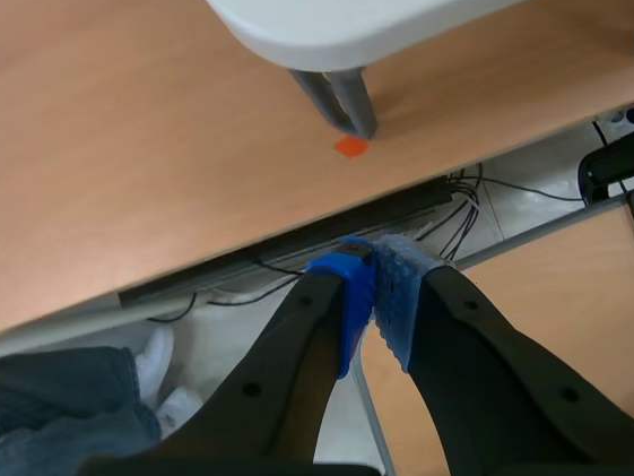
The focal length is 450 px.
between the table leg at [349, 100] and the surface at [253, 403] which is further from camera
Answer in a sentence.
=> Measured from the camera, the farther of the table leg at [349, 100] and the surface at [253, 403] is the table leg at [349, 100].
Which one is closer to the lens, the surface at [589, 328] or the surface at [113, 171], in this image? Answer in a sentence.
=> In the comparison between the surface at [589, 328] and the surface at [113, 171], the closer to the camera is the surface at [589, 328].
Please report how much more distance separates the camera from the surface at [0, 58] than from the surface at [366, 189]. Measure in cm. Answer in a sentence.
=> The depth offset of the surface at [0, 58] relative to the surface at [366, 189] is 7.1 centimetres.
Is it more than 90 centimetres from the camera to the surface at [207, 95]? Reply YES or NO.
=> NO
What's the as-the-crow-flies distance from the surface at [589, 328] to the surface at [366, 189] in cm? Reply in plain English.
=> Straight-line distance, the surface at [589, 328] to the surface at [366, 189]: 20.9 centimetres.
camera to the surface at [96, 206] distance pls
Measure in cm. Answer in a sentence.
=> The camera is separated from the surface at [96, 206] by 44.8 centimetres.
